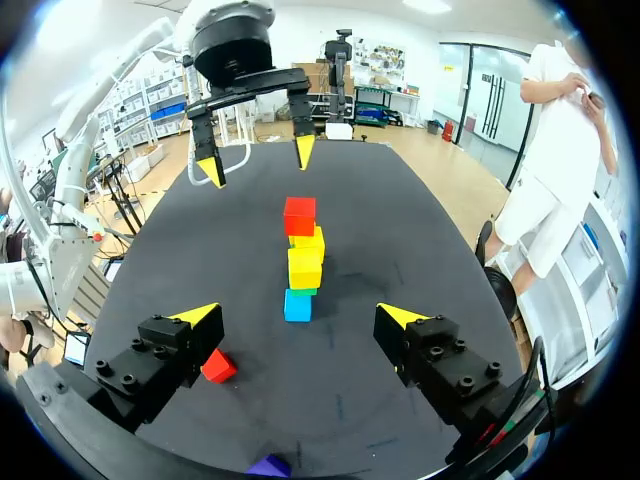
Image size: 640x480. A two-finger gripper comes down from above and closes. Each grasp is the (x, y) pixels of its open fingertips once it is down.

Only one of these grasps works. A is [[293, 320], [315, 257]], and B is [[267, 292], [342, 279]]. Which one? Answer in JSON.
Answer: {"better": "B", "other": "finger_hits_object"}

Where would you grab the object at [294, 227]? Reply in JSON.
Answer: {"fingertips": [[275, 240], [332, 238]]}

